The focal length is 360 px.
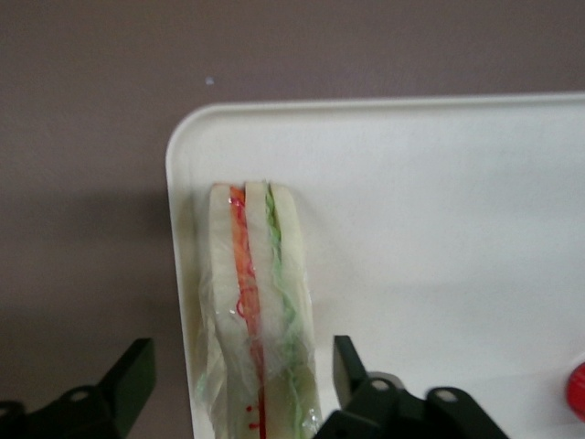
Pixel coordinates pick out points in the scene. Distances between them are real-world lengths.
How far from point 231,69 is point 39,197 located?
14.5 cm

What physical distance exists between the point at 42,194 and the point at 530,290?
33.0 centimetres

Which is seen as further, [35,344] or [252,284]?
[35,344]

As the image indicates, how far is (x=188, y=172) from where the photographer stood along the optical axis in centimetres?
22.1

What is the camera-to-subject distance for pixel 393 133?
0.733ft

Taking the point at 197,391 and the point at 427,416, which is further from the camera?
the point at 197,391

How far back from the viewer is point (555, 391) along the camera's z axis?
257 mm

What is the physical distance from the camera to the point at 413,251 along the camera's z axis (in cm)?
23.6

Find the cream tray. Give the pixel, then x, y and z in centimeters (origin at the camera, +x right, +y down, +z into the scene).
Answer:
[438,229], at (9.5, 0.3, 23.4)

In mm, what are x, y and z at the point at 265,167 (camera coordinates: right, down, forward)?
(-19, -35, 223)

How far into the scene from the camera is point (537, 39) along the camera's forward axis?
22.0cm

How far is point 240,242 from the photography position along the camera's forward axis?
187 millimetres

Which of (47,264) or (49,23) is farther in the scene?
(47,264)

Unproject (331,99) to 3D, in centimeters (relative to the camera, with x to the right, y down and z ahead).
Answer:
(2.2, -7.7, 21.9)

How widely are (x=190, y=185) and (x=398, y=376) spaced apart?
0.193 metres

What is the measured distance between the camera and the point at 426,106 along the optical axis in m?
0.222

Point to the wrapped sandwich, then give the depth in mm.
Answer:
(261, 302), 171 mm

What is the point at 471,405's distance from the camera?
3.88 inches

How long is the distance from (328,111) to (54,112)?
0.167m
